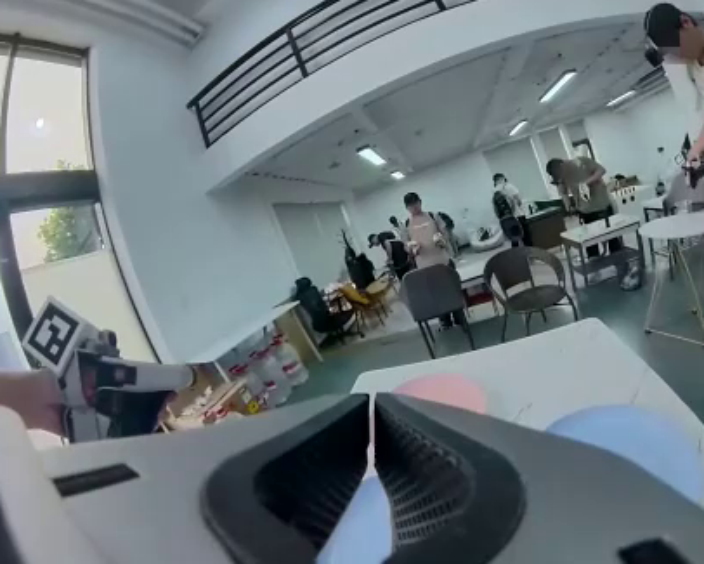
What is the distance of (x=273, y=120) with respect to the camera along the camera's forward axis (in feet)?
7.818

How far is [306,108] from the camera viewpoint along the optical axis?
223.9cm

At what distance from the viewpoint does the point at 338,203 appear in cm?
635.4

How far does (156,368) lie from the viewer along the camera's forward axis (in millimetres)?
251

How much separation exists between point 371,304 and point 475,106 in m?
3.725

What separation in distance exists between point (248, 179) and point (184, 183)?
1183 millimetres

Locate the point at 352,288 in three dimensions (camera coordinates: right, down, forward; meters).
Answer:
(0.011, 0.111, 4.194)

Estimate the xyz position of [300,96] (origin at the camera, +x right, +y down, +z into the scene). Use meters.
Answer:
(-0.532, -1.798, 2.216)

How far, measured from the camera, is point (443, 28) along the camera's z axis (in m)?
1.619

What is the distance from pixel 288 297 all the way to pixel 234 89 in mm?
2870

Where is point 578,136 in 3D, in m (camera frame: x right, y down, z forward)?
(4.613, -2.993, 3.792)

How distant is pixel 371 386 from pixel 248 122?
2.905 metres

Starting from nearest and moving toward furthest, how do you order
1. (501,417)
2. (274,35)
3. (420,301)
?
(501,417) → (420,301) → (274,35)

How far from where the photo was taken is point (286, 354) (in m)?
2.610

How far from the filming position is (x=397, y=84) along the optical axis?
199.9 centimetres

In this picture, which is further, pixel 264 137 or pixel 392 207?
pixel 392 207

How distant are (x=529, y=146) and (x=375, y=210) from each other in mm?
3786

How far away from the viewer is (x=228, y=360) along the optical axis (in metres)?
2.352

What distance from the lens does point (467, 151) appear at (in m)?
4.917

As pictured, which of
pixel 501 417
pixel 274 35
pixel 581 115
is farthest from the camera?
pixel 581 115

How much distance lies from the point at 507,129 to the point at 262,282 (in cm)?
557.6

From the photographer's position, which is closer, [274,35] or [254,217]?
[274,35]

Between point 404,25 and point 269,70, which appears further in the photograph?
point 269,70
